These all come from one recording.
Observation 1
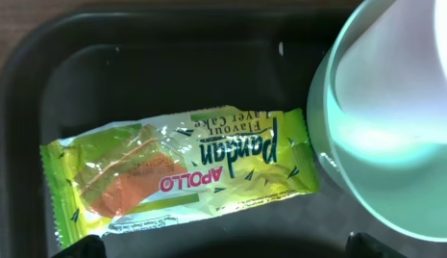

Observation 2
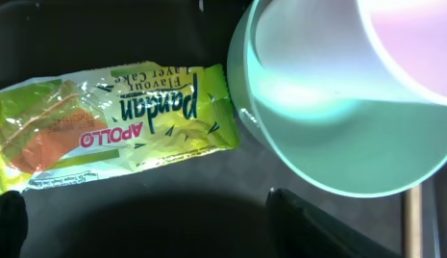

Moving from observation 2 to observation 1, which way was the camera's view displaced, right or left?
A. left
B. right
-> A.
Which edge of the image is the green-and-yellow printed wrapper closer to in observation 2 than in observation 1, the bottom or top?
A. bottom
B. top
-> B.
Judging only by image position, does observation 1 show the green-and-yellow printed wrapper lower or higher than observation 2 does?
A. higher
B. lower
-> B.
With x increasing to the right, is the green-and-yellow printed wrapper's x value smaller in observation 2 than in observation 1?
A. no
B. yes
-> B.
